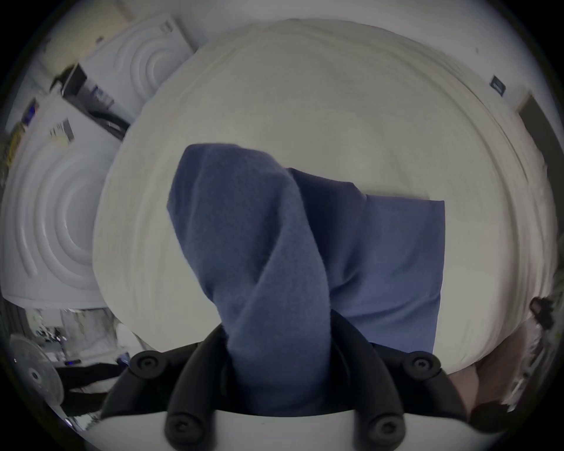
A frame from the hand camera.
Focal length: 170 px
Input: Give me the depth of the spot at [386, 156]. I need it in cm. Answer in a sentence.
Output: It's about 15.0 centimeters away.
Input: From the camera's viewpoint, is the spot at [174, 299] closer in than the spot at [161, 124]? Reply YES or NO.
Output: YES
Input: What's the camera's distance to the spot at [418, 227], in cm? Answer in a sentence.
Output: The camera is 13.2 centimeters from the spot at [418, 227].
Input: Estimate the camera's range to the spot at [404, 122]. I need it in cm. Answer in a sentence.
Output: The spot at [404, 122] sits about 15.4 centimeters away.
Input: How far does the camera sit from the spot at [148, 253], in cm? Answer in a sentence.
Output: It's roughly 17.2 centimeters from the lens.
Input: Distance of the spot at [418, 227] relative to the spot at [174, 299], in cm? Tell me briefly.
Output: Around 27.4 centimeters, point to point.
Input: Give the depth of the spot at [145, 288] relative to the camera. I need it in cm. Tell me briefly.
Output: Maybe 16.4 centimeters.
